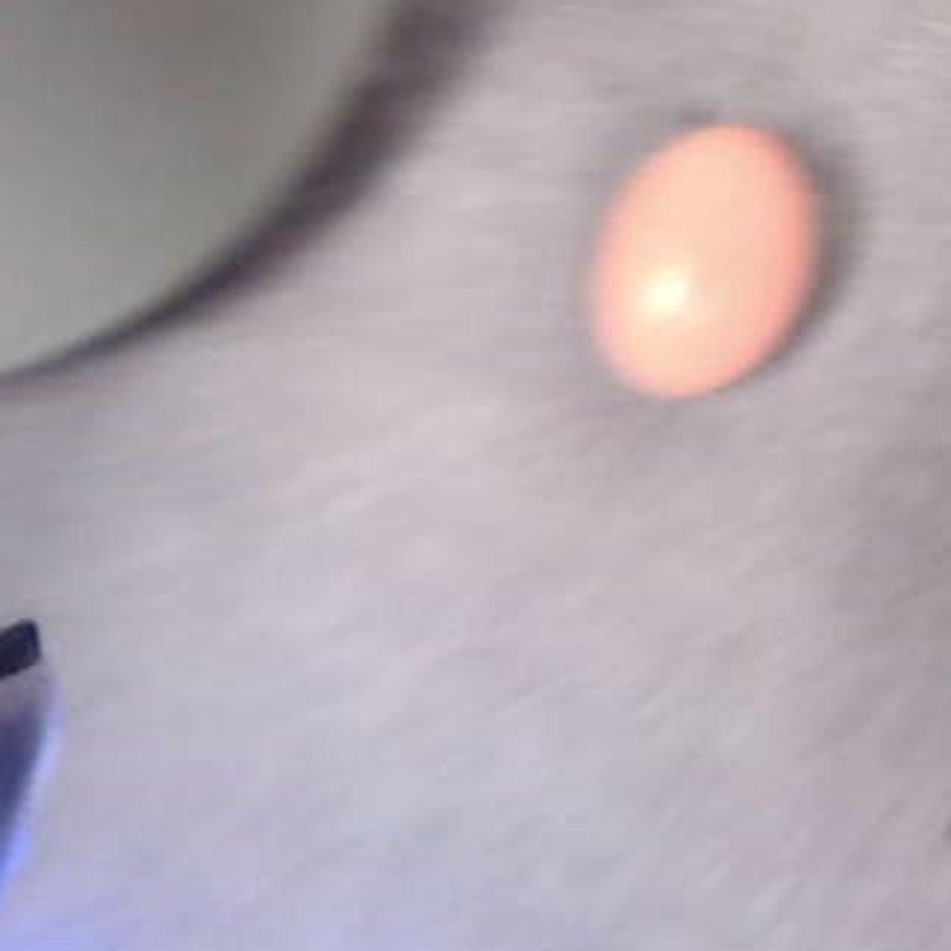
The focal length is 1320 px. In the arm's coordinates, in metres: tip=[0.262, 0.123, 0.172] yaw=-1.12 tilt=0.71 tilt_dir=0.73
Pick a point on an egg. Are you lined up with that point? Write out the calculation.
Egg: pixel (702, 281)
Going straight down, the gripper lands at: (678, 746)
Gap right in the picture ≈ 0.011 m
Gap up in the picture ≈ 0.091 m
Picture right, in the arm's axes = (cos(yaw), sin(yaw)) = (cos(-1.12), sin(-1.12)) = (0.436, -0.900)
Picture up, in the arm's axes = (-sin(yaw), cos(yaw)) = (0.900, 0.436)
Move = gap right × picture right + gap up × picture up = 0.011 × (0.436, -0.900) + 0.091 × (0.900, 0.436) = (0.087, 0.030) m
Target = tip + move = (0.262, 0.123) + (0.087, 0.030) = (0.349, 0.153) m
Distance to move = √(0.087² + 0.030²) = 0.092 m
Lined up (within 0.02 m)? 0.092 ≥ 0.02, so no
